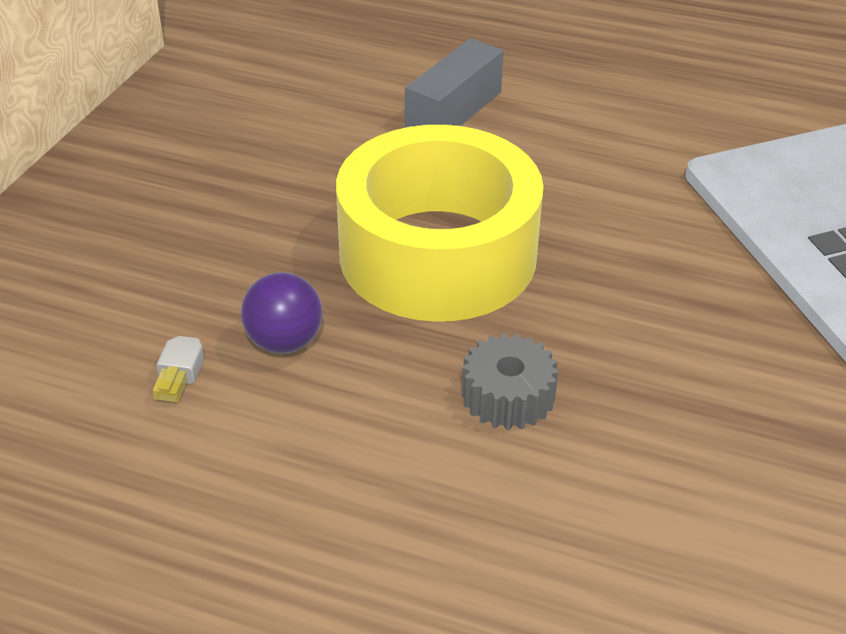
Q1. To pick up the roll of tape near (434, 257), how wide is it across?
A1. 4.0 in

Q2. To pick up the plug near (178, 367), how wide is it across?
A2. 0.8 in

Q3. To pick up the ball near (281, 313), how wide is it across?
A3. 1.5 in

